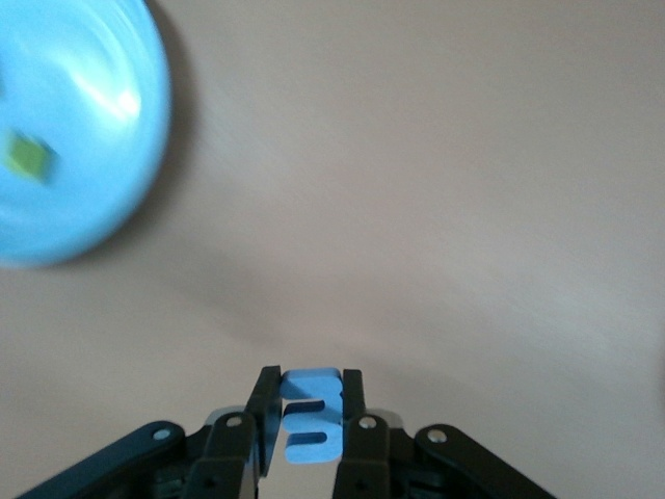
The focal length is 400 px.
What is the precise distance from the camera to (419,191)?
0.810 feet

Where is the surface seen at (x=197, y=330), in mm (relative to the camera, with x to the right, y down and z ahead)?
(-89, 49, 259)

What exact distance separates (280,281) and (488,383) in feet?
0.484

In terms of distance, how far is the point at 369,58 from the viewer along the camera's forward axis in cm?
24.2

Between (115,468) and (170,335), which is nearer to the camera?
(115,468)

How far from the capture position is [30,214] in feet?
0.817

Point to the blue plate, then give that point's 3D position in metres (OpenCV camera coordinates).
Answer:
[73, 135], at (-0.162, -0.073, 0.247)

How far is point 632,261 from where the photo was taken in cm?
24.6

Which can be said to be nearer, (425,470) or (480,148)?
(425,470)

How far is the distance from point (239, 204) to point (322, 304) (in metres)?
0.081

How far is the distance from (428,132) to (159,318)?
0.206 metres

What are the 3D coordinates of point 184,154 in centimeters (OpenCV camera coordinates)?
(-9.4, -6.2, 24.9)

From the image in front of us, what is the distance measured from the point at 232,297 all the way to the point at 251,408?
0.443ft

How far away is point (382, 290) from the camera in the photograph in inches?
9.95

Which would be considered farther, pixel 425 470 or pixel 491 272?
pixel 491 272

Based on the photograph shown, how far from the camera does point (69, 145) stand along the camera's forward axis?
247 millimetres

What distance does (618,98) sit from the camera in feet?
0.781

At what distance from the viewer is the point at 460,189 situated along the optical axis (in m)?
0.246
